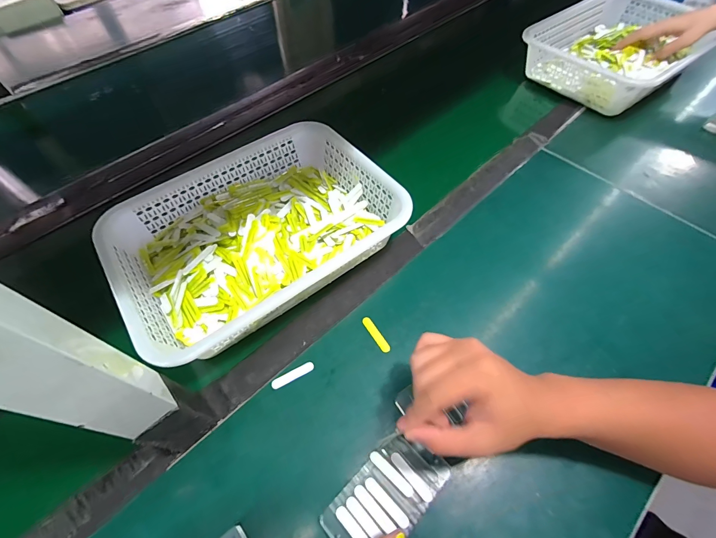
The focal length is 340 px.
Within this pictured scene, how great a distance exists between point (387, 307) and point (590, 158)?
1.743 ft

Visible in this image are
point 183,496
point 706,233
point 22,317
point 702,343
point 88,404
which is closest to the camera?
point 22,317

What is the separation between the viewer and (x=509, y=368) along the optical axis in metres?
0.281

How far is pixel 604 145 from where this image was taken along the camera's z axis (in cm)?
64.7

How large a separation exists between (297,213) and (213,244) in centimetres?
12.7

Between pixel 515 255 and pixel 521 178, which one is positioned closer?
pixel 515 255

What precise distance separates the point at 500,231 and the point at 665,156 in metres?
0.359

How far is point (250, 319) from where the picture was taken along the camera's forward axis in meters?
0.398

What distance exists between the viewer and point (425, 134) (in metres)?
1.223

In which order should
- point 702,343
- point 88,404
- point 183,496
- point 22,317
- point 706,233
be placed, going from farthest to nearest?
point 706,233 → point 702,343 → point 183,496 → point 88,404 → point 22,317

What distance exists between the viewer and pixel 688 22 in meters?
0.609

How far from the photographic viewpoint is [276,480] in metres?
0.345

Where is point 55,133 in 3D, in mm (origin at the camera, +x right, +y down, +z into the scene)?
(-753, -336, 839)

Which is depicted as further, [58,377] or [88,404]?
[88,404]

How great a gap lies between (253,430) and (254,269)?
0.185m

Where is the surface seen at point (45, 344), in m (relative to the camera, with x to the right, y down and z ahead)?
(-0.166, 0.040, 0.179)

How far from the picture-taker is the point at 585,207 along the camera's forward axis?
0.527 meters

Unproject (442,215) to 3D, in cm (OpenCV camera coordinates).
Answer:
(13.1, -8.2, 52.2)

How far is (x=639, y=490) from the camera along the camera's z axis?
33.0 cm

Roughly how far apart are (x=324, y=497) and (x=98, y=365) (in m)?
0.244

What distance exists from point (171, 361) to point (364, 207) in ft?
1.064

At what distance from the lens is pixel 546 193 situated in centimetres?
54.0

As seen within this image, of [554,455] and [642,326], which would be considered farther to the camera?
[642,326]
